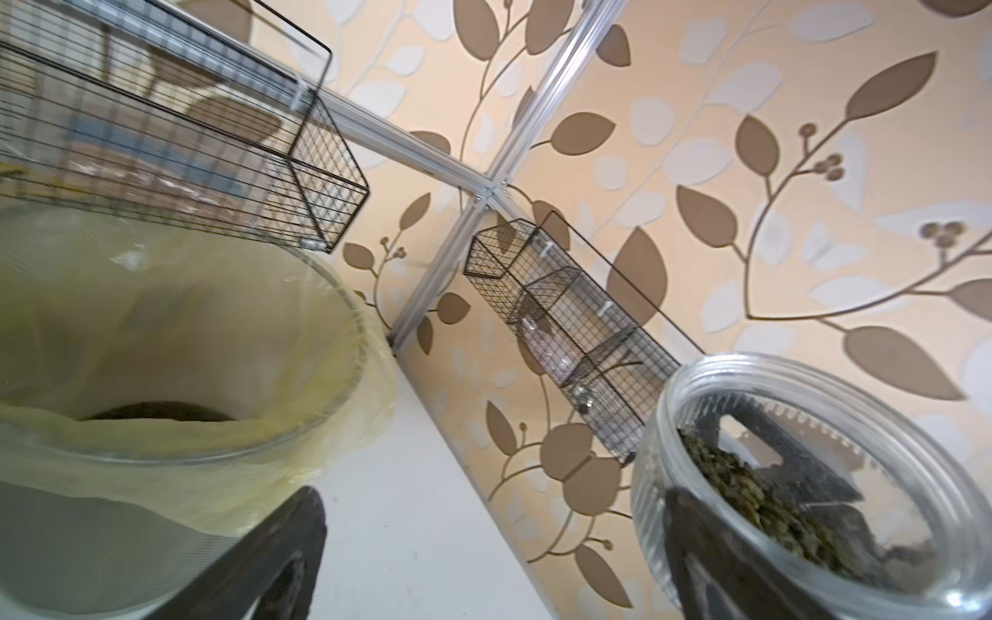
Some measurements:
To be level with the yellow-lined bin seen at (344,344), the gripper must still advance 24.4 cm.
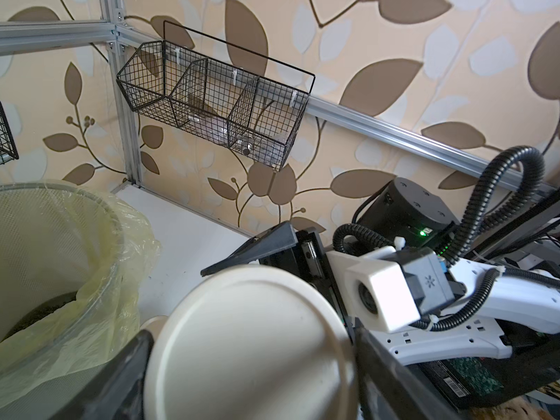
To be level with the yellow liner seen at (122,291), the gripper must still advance 15.2 cm.
